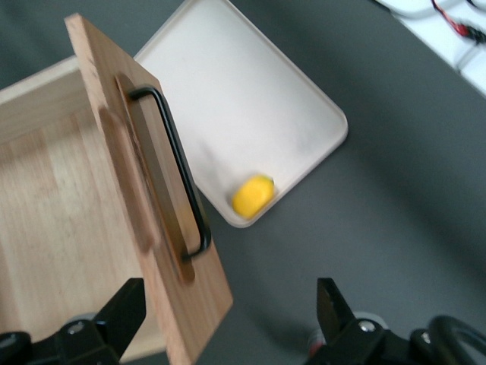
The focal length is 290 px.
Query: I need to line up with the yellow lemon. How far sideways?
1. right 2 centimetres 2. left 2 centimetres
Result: 1. right 2 centimetres
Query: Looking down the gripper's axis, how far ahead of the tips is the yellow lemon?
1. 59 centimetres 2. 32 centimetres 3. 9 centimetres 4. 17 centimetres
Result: 2. 32 centimetres
